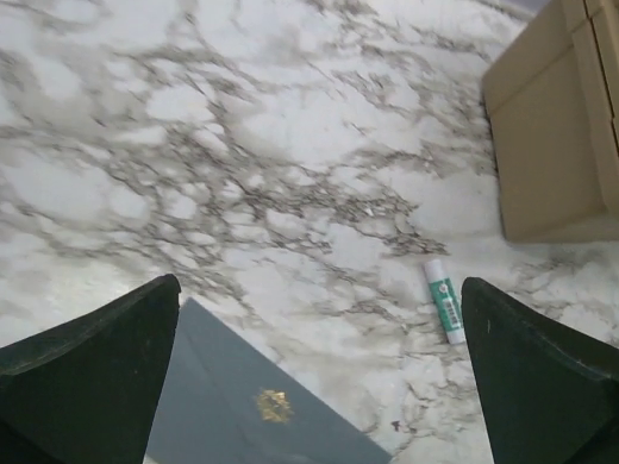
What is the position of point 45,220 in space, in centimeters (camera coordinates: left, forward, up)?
(21.0, 38.6, 0.9)

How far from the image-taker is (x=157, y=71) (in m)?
0.439

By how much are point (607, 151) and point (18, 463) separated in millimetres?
374

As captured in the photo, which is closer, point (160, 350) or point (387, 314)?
point (160, 350)

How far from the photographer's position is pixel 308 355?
0.406 meters

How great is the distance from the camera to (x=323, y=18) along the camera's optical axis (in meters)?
0.499

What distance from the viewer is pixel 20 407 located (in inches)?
3.09

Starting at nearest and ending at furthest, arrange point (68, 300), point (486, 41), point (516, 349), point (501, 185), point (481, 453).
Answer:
point (516, 349) < point (68, 300) < point (481, 453) < point (501, 185) < point (486, 41)

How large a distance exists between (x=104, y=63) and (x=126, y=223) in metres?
0.151

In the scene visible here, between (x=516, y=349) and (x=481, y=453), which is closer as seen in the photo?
(x=516, y=349)

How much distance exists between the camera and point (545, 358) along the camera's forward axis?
86mm

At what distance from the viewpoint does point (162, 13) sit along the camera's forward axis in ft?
1.494

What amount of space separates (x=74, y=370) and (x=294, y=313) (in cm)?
32.4

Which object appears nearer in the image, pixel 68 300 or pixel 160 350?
pixel 160 350

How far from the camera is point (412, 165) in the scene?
0.478 metres

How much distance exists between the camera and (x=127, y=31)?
44.2cm

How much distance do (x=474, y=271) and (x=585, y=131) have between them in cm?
17.0

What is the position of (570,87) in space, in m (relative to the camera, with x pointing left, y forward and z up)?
(-0.221, 0.376, 0.122)

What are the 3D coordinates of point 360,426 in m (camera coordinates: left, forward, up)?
(-0.044, 0.401, -0.168)

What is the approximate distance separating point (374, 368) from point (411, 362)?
37 mm

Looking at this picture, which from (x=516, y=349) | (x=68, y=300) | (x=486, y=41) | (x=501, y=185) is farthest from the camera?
(x=486, y=41)

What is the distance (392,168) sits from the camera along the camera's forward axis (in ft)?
1.547

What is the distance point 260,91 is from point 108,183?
0.539 feet
